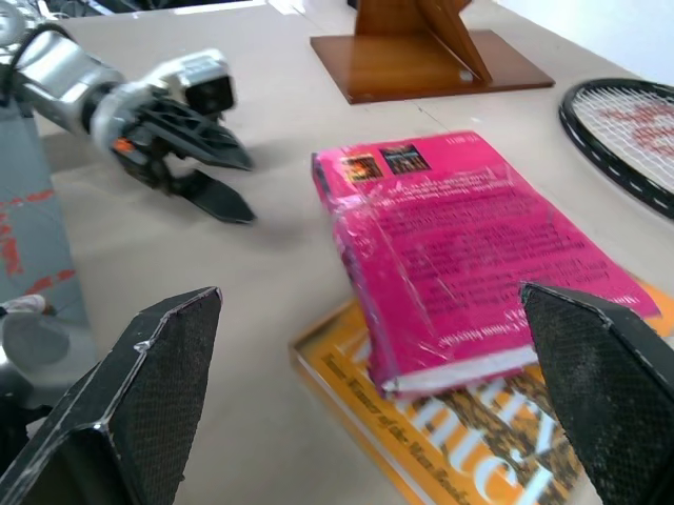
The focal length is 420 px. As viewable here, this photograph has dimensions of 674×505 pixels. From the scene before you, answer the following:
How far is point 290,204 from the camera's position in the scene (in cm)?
35.4

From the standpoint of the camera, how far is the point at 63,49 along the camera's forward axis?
0.31m

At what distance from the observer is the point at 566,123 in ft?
1.55

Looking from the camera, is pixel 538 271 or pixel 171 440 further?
pixel 538 271

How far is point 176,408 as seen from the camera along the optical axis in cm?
7.4

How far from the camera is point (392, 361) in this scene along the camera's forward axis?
8.63 inches

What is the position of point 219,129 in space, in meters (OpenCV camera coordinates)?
(-0.075, -0.083, 0.282)

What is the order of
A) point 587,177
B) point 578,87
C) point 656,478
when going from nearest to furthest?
point 656,478
point 587,177
point 578,87

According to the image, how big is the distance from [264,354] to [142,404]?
208mm

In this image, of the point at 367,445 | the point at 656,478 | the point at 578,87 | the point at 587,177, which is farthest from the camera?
the point at 578,87

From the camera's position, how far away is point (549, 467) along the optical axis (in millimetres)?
217

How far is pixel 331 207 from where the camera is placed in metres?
0.29

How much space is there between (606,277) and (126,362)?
28.3cm

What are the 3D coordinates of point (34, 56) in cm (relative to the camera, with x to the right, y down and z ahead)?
(-21.8, -14.4, 30.2)

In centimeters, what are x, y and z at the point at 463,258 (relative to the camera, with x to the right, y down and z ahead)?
(8.4, 0.4, 26.2)

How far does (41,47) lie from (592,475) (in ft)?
1.30

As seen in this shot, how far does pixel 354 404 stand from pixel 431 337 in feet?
0.19

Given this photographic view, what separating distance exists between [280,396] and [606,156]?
0.40 meters

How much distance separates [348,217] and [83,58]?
23.6cm

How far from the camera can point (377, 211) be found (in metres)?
0.28

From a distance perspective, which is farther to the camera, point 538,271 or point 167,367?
point 538,271

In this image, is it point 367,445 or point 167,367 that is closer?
point 167,367

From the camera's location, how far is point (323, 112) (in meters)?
0.46
